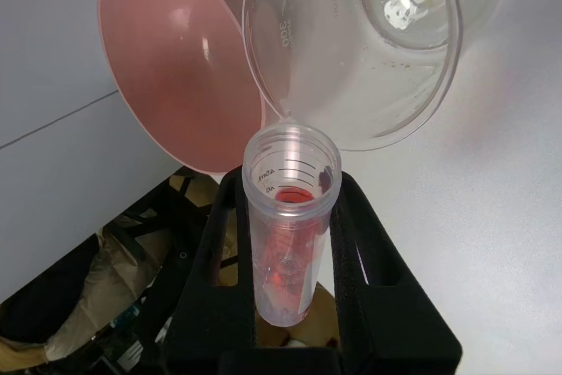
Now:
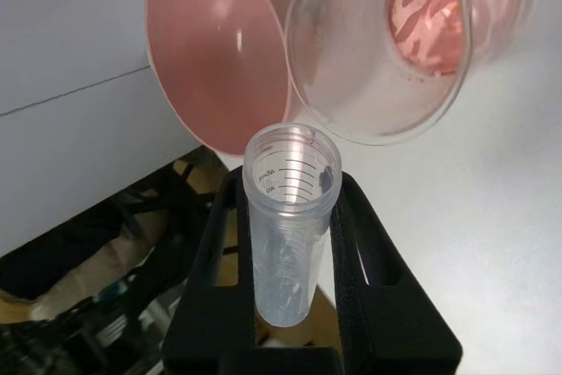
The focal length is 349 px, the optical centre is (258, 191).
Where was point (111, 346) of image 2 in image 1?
[132, 370]
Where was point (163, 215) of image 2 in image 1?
[165, 235]
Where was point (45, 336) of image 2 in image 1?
[66, 369]
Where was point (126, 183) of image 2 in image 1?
[120, 209]
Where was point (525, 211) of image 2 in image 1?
[544, 193]
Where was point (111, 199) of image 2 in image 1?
[109, 226]
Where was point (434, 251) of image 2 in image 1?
[448, 246]
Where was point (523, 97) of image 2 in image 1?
[527, 69]
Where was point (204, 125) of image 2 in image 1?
[181, 146]
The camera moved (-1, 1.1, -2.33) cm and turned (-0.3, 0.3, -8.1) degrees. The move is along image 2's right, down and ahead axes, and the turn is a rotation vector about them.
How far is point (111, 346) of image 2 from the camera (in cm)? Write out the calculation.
In image 1: (132, 370)
Lens distortion: small
Without the rotation = (132, 370) rotated by (0.3, -0.3, 8.1) degrees = (106, 348)
Parallax in x = 106 - 111 = -5 px, too small to triangulate
Estimated depth ≈ 261.7 cm
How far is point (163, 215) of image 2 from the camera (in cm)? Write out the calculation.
In image 1: (165, 235)
Lens distortion: small
Without the rotation = (165, 235) rotated by (0.3, -0.3, 8.1) degrees = (158, 220)
Parallax in x = 158 - 163 = -5 px, too small to triangulate
Estimated depth ≈ 116.5 cm
